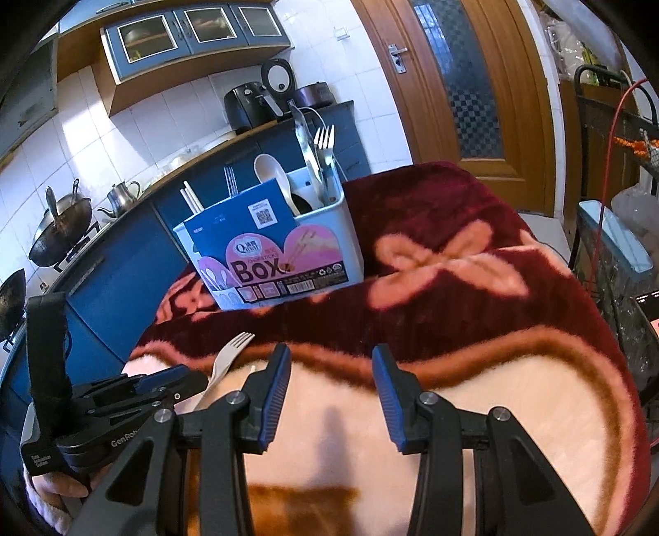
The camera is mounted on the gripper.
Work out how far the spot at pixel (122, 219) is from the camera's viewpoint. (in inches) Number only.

19.8

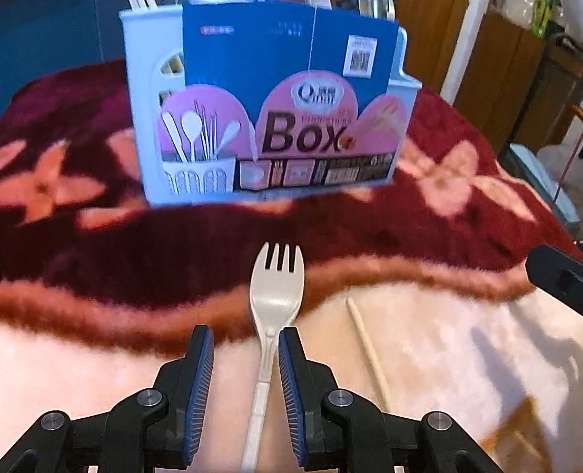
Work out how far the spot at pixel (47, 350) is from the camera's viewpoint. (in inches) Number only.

4.5

